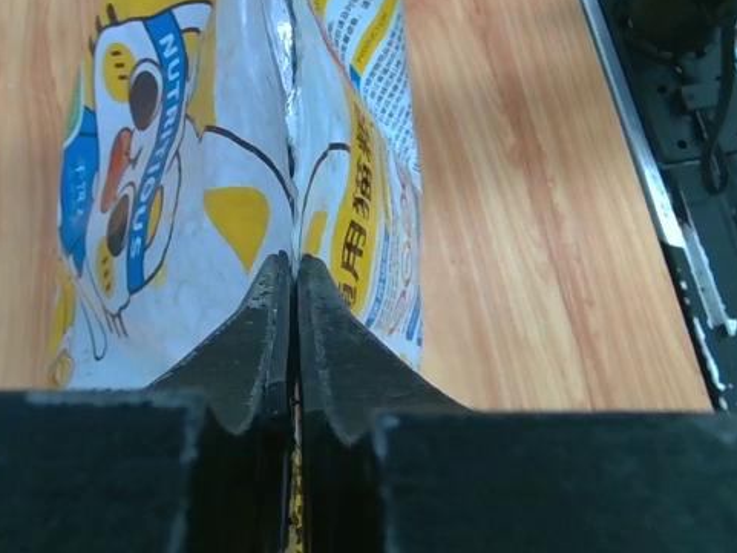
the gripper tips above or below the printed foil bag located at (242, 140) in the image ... below
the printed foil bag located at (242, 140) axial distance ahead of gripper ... 0.028 m
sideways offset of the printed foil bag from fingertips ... left by 0.013 m
